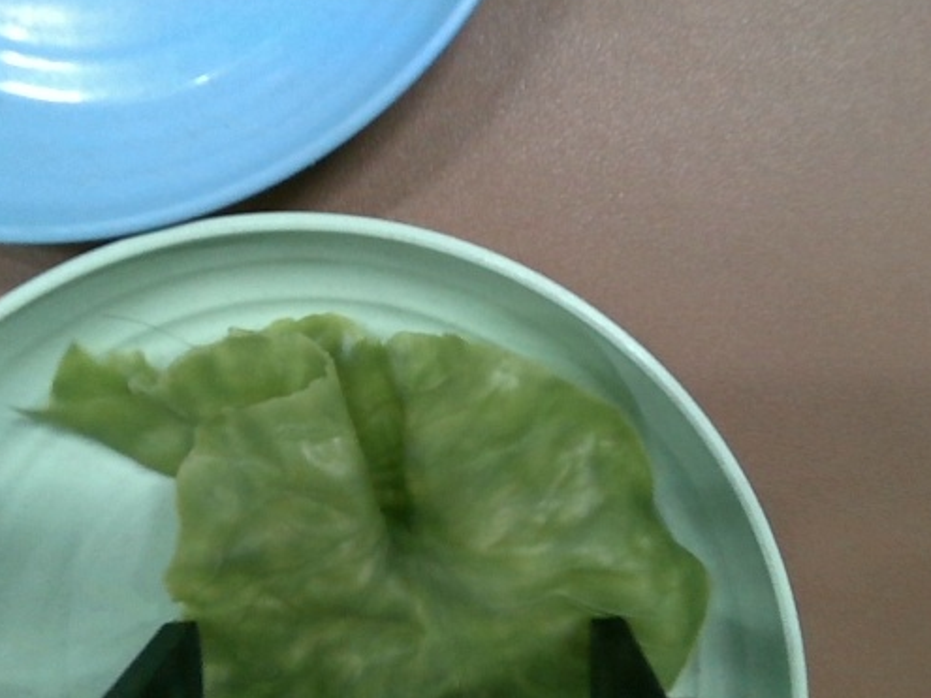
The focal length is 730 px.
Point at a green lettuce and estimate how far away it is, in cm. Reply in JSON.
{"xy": [412, 512], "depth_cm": 15.0}
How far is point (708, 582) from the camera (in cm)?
15.8
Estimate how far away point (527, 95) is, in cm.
16.6
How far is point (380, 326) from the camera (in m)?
0.156
